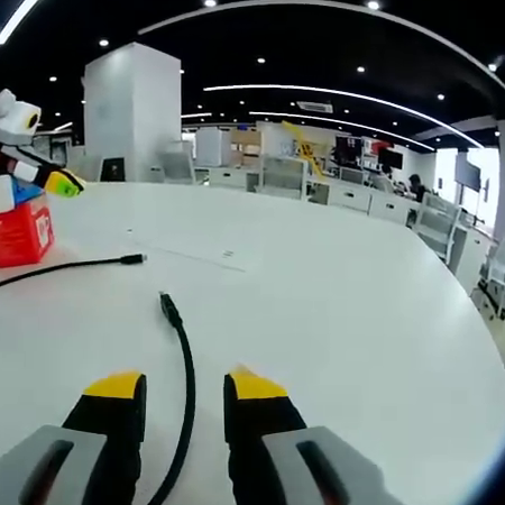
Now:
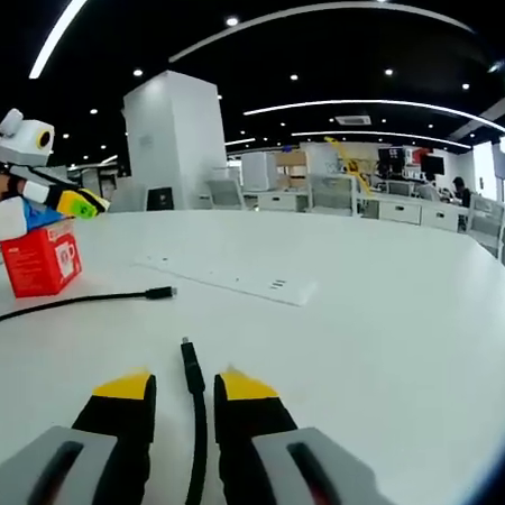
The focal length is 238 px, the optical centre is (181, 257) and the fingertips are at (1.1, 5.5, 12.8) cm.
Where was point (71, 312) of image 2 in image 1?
[54, 279]
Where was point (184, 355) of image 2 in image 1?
[163, 302]
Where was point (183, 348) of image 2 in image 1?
[162, 297]
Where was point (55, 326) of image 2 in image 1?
[40, 294]
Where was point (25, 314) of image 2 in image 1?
[10, 283]
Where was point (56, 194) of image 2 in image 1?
[44, 174]
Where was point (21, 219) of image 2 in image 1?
[9, 195]
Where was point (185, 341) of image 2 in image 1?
[162, 293]
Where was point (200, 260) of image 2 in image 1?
[161, 232]
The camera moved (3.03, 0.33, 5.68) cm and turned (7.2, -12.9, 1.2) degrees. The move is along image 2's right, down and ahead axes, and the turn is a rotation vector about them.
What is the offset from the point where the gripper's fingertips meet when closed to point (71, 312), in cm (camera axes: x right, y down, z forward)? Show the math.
Match in image 1: (54, 279)
Lens distortion: large, but it mostly cancels out here
With the camera's turn undone = (54, 279) rotated by (-7.2, 12.9, -1.2) degrees = (115, 308)
Parallax in x = 115 - 71 = 44 px
Pixels from centre = 115 - 181 = -66 px
Depth = (focal length * move right - pixels from centre * move ahead) / parallax = (238 * 3.03 - (-66) * 5.68) / 44 = (721.14 - (-374.88)) / 44 = 1096.02 / 44 = 24.9 cm
Right of the camera ≈ -12.7 cm
Down from the camera ≈ 6.4 cm
From the fingertips = (right, down, depth) - fingertips = (-12.7, 6.4, 24.9) - (1.1, 5.5, 12.8) = (-13.8, 0.9, 12.1) cm
Is that point where the fingertips would close? no
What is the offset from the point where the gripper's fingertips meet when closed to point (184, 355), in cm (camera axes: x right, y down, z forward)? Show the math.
Match in image 1: (163, 302)
Lens distortion: small
With the camera's turn undone = (163, 302) rotated by (-7.2, 12.9, -1.2) degrees = (219, 334)
Parallax in x = 219 - 184 = 35 px
Pixels from centre = 219 - 181 = 38 px
Depth = (focal length * move right - pixels from centre * move ahead) / parallax = (238 * 3.03 - 38 * 5.68) / 35 = (721.14 - 215.84) / 35 = 505.3 / 35 = 14.4 cm
Right of the camera ≈ 0.2 cm
Down from the camera ≈ 6.3 cm
From the fingertips = (right, down, depth) - fingertips = (0.2, 6.3, 14.4) - (1.1, 5.5, 12.8) = (-0.9, 0.8, 1.6) cm
Is that point where the fingertips would close? no
